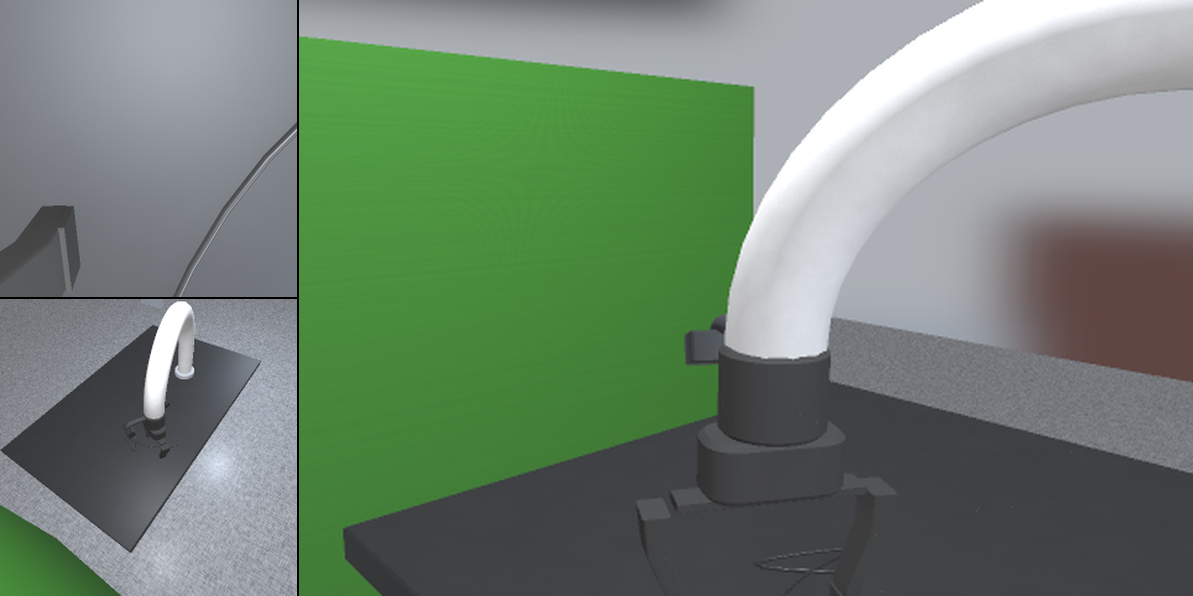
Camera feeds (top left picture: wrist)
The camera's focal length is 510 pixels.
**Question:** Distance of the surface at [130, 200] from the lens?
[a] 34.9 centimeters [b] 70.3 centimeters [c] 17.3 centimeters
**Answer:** c

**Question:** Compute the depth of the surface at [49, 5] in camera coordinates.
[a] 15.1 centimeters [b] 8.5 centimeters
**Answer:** a

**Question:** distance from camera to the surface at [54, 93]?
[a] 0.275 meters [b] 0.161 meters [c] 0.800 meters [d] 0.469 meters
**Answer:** b

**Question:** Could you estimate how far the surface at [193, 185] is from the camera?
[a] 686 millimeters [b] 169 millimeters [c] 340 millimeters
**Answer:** b

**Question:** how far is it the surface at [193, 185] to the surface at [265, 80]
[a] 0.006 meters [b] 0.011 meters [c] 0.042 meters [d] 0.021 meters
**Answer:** c

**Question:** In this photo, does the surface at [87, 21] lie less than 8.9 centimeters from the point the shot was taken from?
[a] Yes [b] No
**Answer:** b

